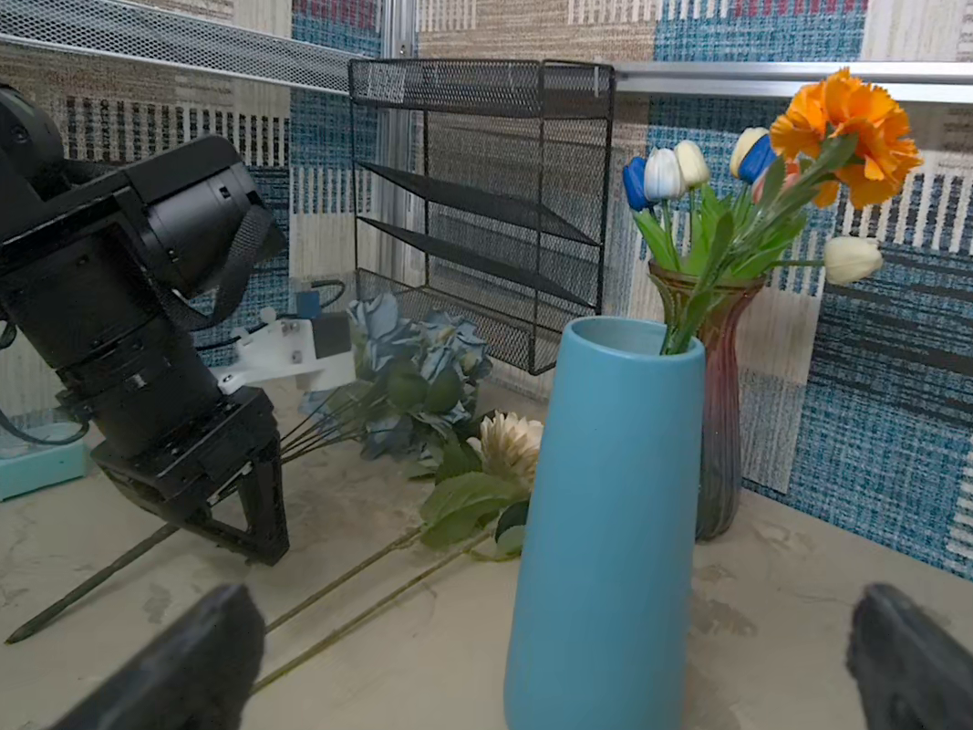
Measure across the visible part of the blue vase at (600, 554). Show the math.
Real size ≈ 8.5 cm
Edges: (524, 547), (693, 563)
Size in the image = √((693 − 524)² + (563 − 547)²) = 170 px
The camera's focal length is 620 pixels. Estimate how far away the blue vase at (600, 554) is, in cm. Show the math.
Distance = focal length × real size ÷ size in the image = 620 × 8.5 ÷ 170 = 31.0 cm
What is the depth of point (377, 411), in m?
0.59
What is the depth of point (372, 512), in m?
0.53
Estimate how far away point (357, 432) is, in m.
0.60
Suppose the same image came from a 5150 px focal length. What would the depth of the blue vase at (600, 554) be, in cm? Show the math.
Distance = focal length × real size ÷ size in the image = 5150 × 8.5 ÷ 170 = 257.5 cm
